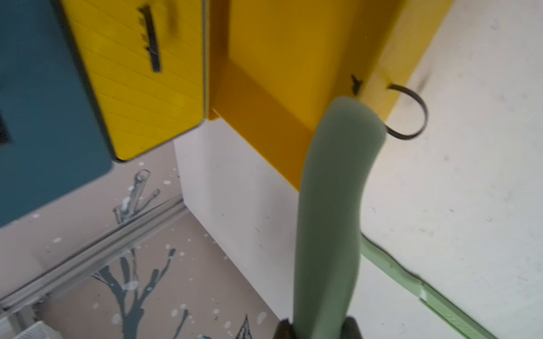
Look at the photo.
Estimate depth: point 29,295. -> 0.663 meters
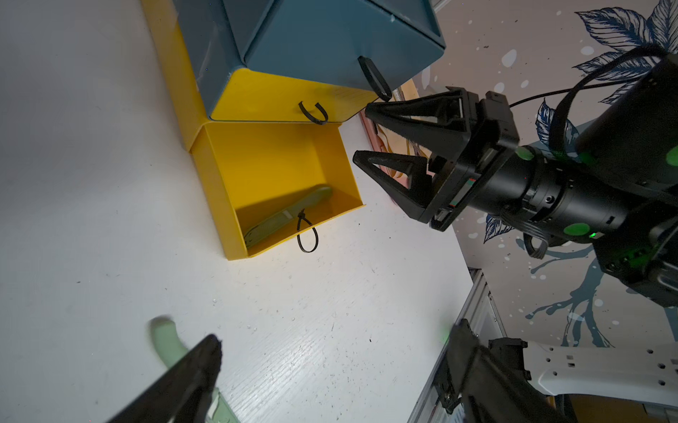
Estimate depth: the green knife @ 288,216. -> 0.316 meters
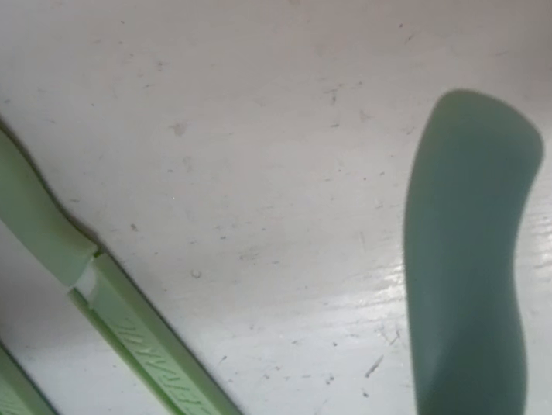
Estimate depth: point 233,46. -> 0.156 meters
